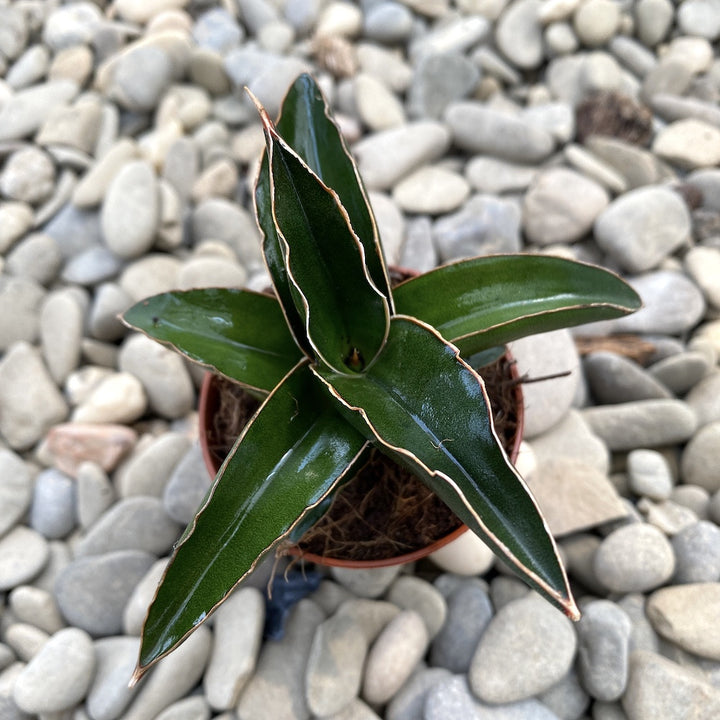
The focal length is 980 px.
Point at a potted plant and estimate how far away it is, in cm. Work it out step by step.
Location: (354, 375)
Endpoints: (139, 675), (354, 165)
Apparent span = √((354 − 139)² + (675 − 165)²) = 553 px
Actual span ≈ 13.3 cm
Depth = focal length × actual span / apparent span = 980 × 13.3 / 553 = 23.6 cm
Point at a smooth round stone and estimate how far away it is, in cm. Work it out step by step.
Location: (234, 647)
Endpoints: (217, 710), (250, 587)
Apparent span = √((250 − 217)² + (710 − 587)²) = 127 px
Actual span ≈ 4.0 cm
Depth = focal length × actual span / apparent span = 980 × 4.0 / 127 = 30.9 cm
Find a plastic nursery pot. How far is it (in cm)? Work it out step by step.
Location: (396, 559)
Endpoints: (204, 451), (513, 460)
Apparent span = √((513 − 204)² + (460 − 451)²) = 309 px
Actual span ≈ 9.3 cm
Depth = focal length × actual span / apparent span = 980 × 9.3 / 309 = 29.5 cm
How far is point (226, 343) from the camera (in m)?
0.260
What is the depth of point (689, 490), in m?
0.344
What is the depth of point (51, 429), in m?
0.370
